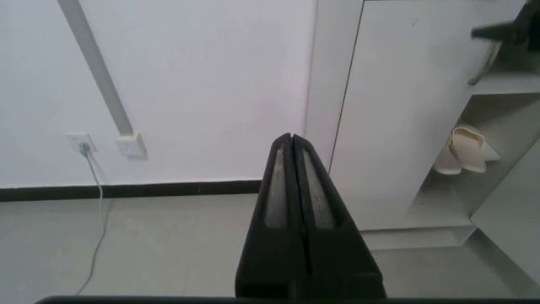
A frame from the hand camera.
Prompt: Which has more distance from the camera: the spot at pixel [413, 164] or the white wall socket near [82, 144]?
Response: The white wall socket near [82, 144]

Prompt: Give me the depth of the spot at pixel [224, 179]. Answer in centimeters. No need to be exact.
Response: 83cm

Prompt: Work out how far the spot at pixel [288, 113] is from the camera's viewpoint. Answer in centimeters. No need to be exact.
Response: 69cm

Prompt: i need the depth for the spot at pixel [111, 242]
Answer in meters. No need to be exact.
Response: 0.75m

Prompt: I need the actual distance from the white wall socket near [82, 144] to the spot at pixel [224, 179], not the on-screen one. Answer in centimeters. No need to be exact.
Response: 38cm

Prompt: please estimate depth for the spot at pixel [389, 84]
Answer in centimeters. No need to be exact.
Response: 39cm

